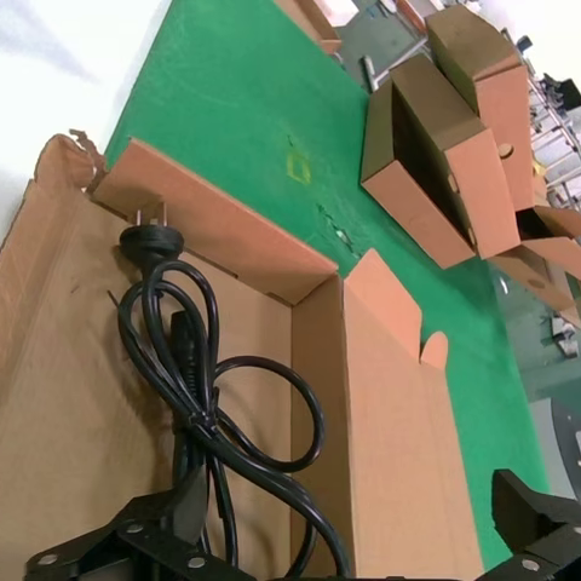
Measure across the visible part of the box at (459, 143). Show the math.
Actual size ≈ 28.5 cm
Edges: (418, 56), (509, 247)
Apparent size = √((509 − 418)² + (247 − 56)²) = 212 px
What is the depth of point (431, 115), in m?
0.55
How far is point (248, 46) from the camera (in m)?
0.54
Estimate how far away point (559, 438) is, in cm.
201.5
